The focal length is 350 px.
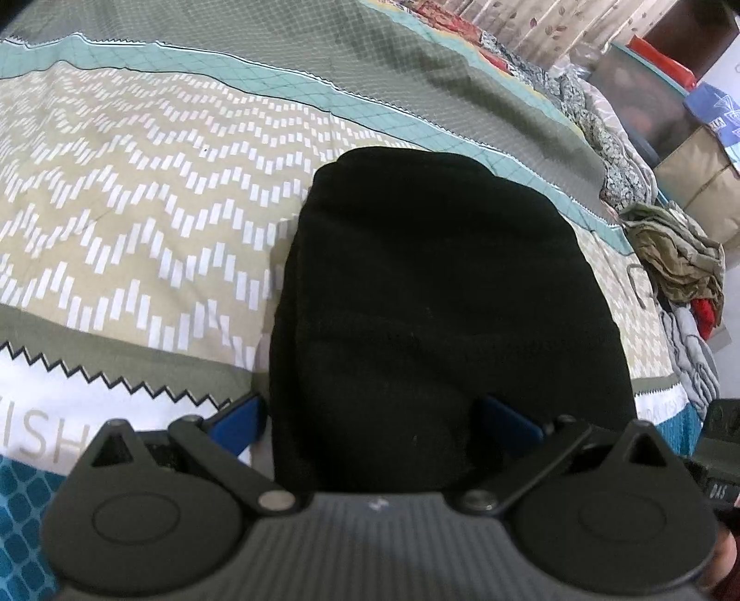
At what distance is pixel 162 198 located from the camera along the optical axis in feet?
0.500

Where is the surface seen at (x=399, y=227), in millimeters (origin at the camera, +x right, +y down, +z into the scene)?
(10, -47, 174)

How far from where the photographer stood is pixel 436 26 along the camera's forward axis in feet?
1.728

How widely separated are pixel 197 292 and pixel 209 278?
0.010m

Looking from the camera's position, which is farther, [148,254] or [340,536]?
[148,254]

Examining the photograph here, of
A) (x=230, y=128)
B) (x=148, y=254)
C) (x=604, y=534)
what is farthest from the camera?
(x=230, y=128)

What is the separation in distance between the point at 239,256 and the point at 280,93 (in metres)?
0.225

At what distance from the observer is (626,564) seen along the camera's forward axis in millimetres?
33

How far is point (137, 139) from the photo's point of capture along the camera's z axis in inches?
6.29

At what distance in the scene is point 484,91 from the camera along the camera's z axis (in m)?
0.489

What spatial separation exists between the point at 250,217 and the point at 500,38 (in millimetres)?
1375

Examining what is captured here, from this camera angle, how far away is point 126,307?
12.0cm

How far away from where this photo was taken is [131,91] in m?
0.180

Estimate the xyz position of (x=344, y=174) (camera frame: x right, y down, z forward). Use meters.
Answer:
(-0.019, -0.077, 0.173)

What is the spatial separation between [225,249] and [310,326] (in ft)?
0.222

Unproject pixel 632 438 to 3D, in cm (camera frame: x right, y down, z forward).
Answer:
(6.9, 3.3, 7.1)

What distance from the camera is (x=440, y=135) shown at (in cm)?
38.9

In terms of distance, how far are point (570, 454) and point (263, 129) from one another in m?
0.281

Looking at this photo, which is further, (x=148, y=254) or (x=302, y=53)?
(x=302, y=53)

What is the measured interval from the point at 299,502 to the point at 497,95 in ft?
2.155

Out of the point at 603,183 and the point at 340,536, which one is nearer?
the point at 340,536

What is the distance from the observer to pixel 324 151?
0.253m

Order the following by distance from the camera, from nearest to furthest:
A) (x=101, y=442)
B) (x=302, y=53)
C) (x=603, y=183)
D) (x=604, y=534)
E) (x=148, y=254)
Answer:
(x=604, y=534) → (x=101, y=442) → (x=148, y=254) → (x=302, y=53) → (x=603, y=183)
